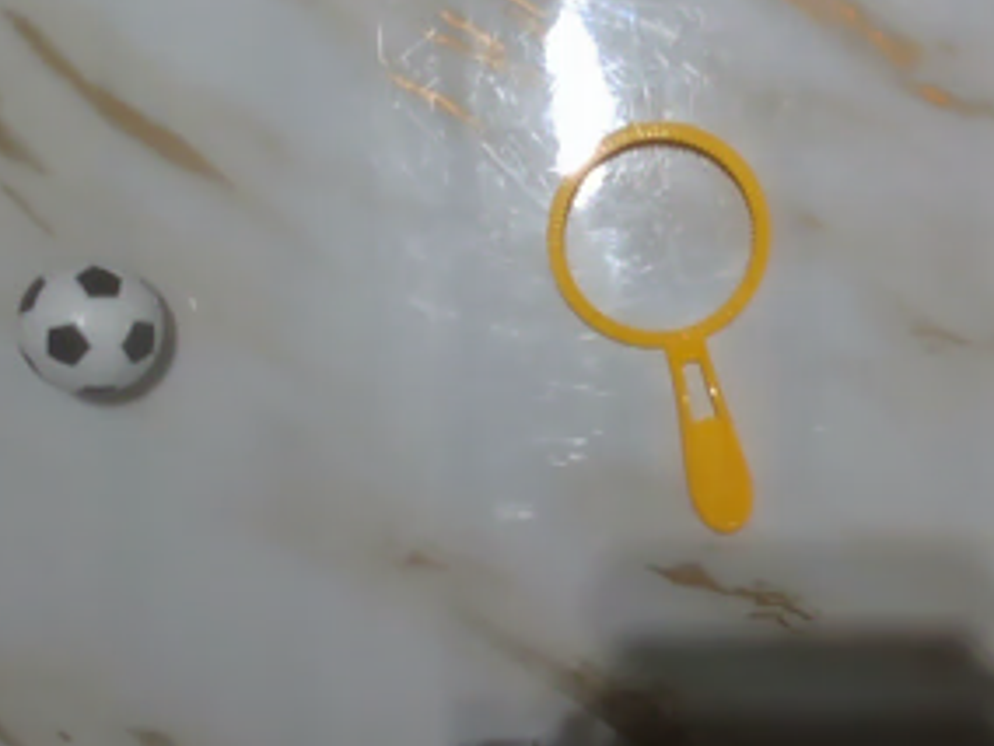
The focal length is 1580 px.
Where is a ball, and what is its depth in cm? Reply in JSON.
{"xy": [96, 316], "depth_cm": 39.5}
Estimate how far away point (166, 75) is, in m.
0.426
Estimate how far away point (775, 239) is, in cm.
42.6
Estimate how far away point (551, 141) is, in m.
0.426
